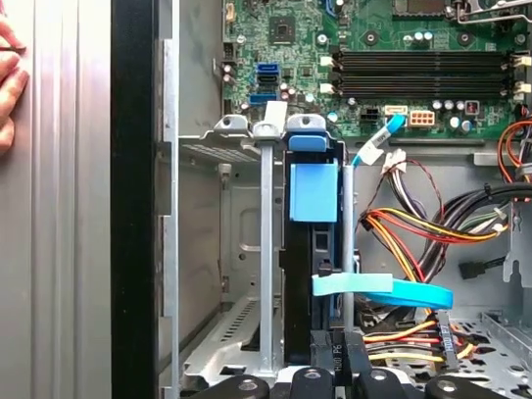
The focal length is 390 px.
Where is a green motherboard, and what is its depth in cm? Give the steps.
Pixel: (336, 50)
Edges: (224, 49), (524, 49)
Span in pixels = 524 - 224 = 300 px
True span ≈ 24.0 cm
Distance = focal length × true span / span in pixels = 390 × 24.0 / 300 = 31.2 cm
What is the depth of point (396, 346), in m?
0.237
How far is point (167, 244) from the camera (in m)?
0.169
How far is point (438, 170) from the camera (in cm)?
32.3
